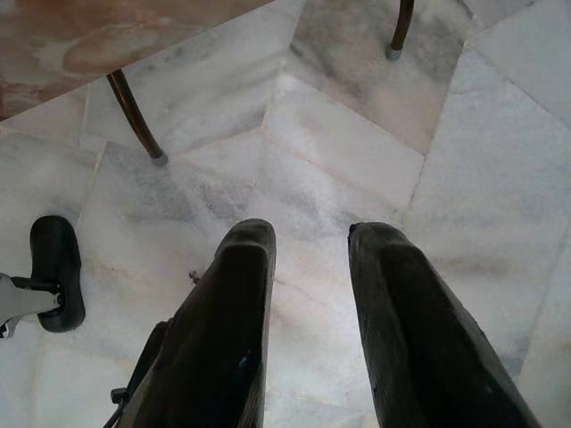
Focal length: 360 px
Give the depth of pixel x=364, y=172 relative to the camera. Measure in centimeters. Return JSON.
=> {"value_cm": 66.4}
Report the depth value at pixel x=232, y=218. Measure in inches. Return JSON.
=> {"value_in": 25.2}
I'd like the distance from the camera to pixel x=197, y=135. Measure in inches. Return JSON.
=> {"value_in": 25.0}
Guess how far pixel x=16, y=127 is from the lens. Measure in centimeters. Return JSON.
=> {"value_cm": 60.7}
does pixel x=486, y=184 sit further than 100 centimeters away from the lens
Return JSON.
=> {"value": false}
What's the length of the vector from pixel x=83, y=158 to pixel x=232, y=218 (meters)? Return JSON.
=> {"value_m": 0.274}
